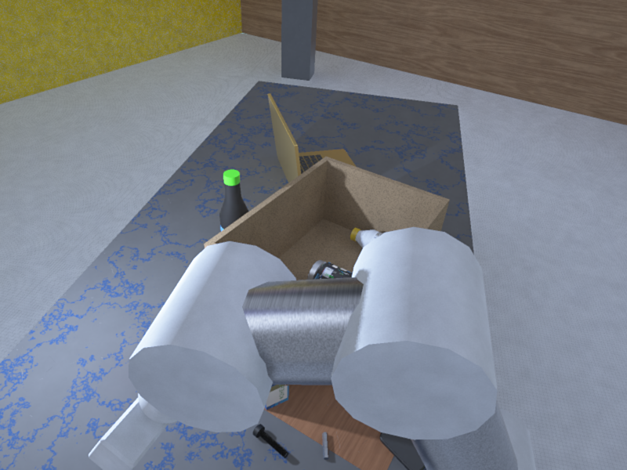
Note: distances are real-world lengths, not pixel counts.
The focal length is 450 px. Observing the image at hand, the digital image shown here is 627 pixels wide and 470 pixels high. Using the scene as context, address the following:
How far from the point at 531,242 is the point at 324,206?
1.55 meters

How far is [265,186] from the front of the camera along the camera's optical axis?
125.5 cm

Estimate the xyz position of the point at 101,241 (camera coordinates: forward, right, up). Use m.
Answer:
(2.097, -0.981, -0.031)

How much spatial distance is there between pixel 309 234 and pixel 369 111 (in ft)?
2.63

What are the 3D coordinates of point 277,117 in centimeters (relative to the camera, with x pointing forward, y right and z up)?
(118.4, -9.5, 30.8)

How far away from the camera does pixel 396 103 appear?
5.858ft

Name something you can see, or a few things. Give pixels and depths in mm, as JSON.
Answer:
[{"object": "bolt", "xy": [269, 440], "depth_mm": 676}]

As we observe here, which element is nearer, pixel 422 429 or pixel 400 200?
pixel 422 429

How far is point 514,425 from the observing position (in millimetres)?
462

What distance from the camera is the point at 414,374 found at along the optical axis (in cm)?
28.5

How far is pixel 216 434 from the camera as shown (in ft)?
2.27

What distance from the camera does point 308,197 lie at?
1.03m

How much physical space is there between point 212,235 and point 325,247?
0.27 m

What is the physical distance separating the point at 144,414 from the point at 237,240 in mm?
430

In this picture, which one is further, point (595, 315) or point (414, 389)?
point (595, 315)

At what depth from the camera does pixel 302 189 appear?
0.99 metres

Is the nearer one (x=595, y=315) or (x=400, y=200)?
(x=400, y=200)

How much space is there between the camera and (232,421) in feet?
1.15
